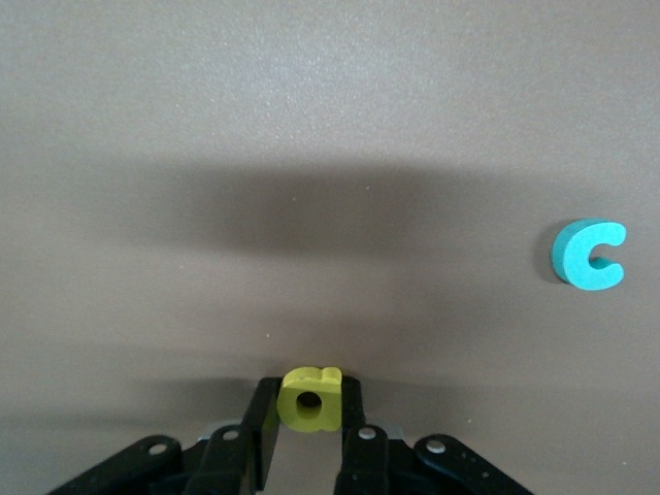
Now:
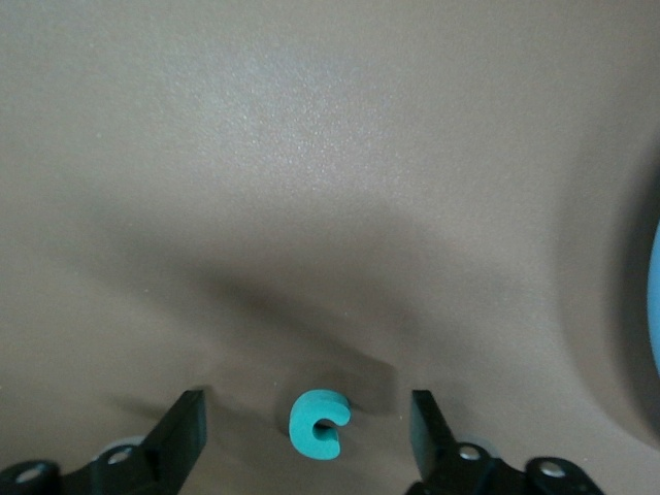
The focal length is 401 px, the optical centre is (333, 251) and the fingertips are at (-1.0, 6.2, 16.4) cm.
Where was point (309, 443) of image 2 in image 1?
[589, 275]
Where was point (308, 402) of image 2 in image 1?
[575, 234]
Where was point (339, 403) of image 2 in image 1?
[609, 222]
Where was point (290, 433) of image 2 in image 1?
[566, 271]
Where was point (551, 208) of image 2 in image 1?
out of view
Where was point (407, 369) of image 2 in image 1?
out of view
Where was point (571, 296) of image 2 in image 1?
out of view
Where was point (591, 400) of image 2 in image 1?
out of view
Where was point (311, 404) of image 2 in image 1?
[580, 234]
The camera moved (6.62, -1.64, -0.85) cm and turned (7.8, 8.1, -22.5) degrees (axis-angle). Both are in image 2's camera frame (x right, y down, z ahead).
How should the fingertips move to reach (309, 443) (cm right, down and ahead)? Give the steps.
Match in image 1: (589, 275)
Lens distortion: small
Corrected for the turn = (589, 275) rotated by (-7.8, -8.1, 22.5) degrees = (486, 408)
Shift in x = 486 - 309 = 177 px
Pixels from centre = 486 - 333 = 153 px
Depth = (focal length × move right - pixels from centre × move ahead) / shift = (401 × 6.62 - 153 × (-0.85)) / 177 = (2654.62 - (-130.05)) / 177 = 2784.67 / 177 = 15.7 cm
Right of the camera = (x - centre x) × depth / focal length = (309 - 333) × 15.7 / 401 = -0.9 cm
Down from the camera = (y - centre y) × depth / focal length = (443 - 251) × 15.7 / 401 = 7.5 cm
Offset = (right, down, depth) - fingertips = (-0.9, 7.5, 15.7) - (-1.0, 6.2, 16.4) = (0.1, 1.3, -0.7) cm
Between the fingers? maybe
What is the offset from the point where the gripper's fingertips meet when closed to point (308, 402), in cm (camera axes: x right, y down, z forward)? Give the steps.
Match in image 1: (575, 234)
Lens distortion: small
Corrected for the turn = (575, 234) rotated by (-7.8, -8.1, 22.5) degrees = (487, 365)
Shift in x = 487 - 308 = 179 px
Pixels from centre = 487 - 333 = 154 px
Depth = (focal length × move right - pixels from centre × move ahead) / shift = (401 × 6.62 - 154 × (-0.85)) / 179 = (2654.62 - (-130.9)) / 179 = 2785.52 / 179 = 15.6 cm
Right of the camera = (x - centre x) × depth / focal length = (308 - 333) × 15.6 / 401 = -1.0 cm
Down from the camera = (y - centre y) × depth / focal length = (402 - 251) × 15.6 / 401 = 5.9 cm
Offset = (right, down, depth) - fingertips = (-1.0, 5.9, 15.6) - (-1.0, 6.2, 16.4) = (0.0, -0.3, -0.8) cm
Between the fingers? yes
